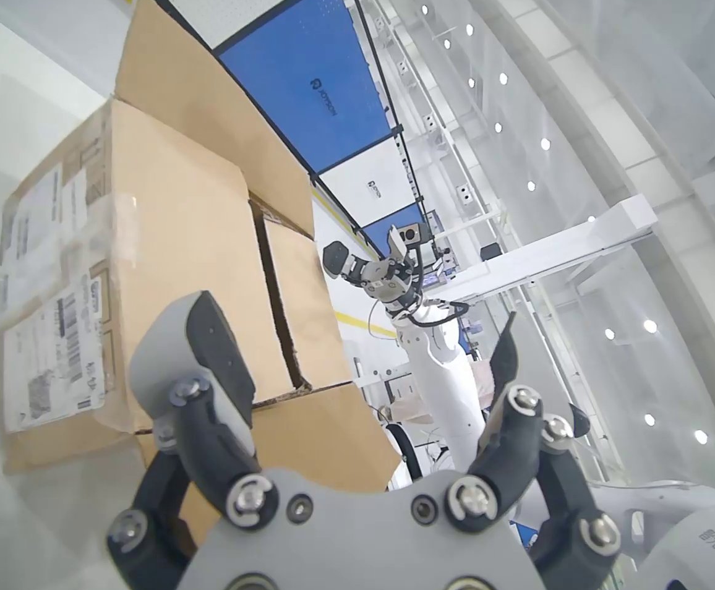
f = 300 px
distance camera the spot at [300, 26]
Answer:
6.4 ft
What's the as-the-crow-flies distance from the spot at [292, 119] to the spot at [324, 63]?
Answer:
1.8 ft
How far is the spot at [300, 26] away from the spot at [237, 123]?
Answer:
7.6 ft
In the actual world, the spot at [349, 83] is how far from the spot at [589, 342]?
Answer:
24.8 ft
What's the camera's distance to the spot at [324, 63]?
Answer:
7.3 ft
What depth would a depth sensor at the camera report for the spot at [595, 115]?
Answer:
21.0 ft
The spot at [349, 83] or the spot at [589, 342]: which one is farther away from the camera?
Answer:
The spot at [589, 342]
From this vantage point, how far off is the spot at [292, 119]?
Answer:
8.6 ft
